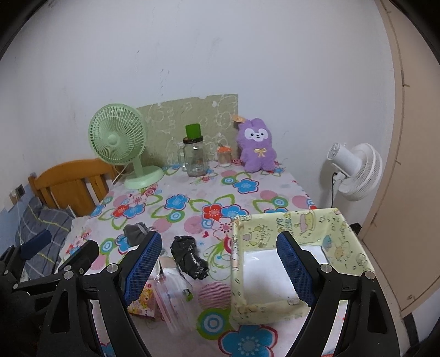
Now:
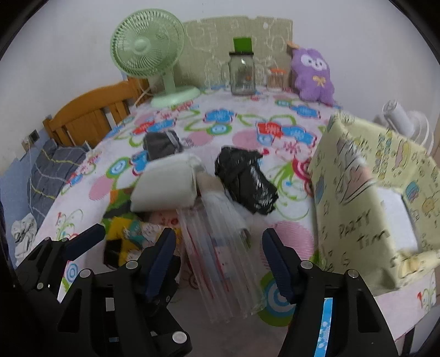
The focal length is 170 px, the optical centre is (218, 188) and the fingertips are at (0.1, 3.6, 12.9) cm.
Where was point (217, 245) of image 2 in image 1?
[170, 297]
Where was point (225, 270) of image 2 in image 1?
[176, 310]
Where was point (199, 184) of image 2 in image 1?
[161, 263]
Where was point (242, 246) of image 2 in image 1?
[184, 298]
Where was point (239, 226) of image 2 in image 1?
[183, 288]
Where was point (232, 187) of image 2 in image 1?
[180, 264]
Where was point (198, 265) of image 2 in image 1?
[162, 307]
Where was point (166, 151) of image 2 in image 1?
[139, 238]
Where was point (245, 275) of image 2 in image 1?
[186, 312]
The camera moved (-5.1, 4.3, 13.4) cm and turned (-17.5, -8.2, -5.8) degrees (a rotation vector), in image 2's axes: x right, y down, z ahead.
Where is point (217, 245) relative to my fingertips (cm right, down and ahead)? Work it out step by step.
In image 1: (170, 297)
Lens distortion: too large to triangulate
Depth ≈ 12.9 cm
Right of the camera ≈ -0.1 cm
Down from the camera ≈ 4.5 cm
Offset = (right, down, depth) - fingertips = (-0.1, 4.5, 12.9) - (0.1, 3.6, 12.9) = (-0.2, 0.9, 0.0) cm
Would closing now pinch that exact spot? yes
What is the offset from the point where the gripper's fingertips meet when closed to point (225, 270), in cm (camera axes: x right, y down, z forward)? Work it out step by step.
In image 1: (176, 310)
Lens distortion: too large to triangulate
Depth ≈ 11.7 cm
Right of the camera ≈ 0.5 cm
Down from the camera ≈ 6.2 cm
Offset = (right, down, depth) - fingertips = (0.5, 6.2, 11.7) - (0.1, 3.6, 12.9) = (0.4, 2.6, -1.2) cm
Would closing now pinch that exact spot? no
